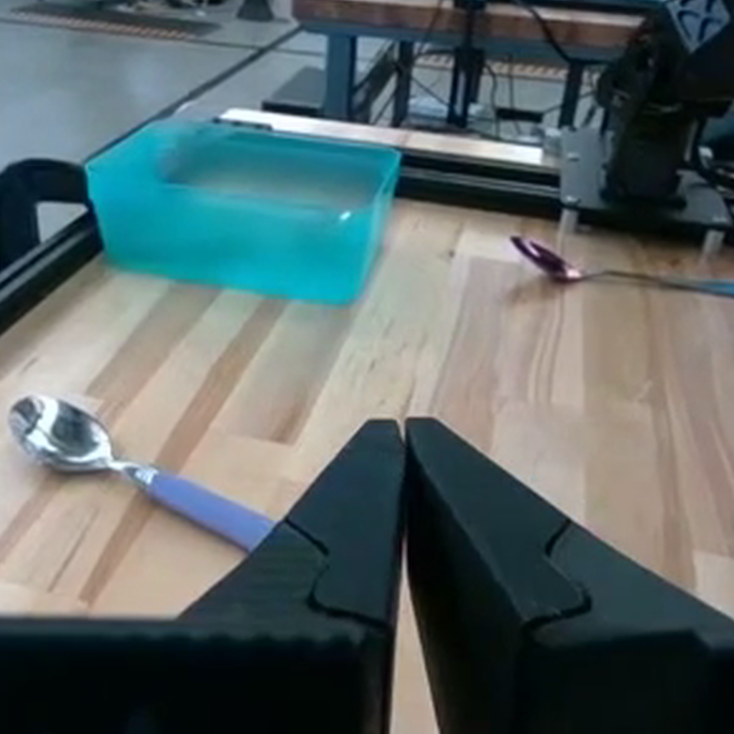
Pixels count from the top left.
Input: Camera-to-purple spoon @ (632, 272) range (millimetres)?
Output: Roughly 573 millimetres
Input: Measured side to side, is the teal plastic tray @ (242, 204) larger than 86 millimetres? Answer yes or no.
Output: Yes
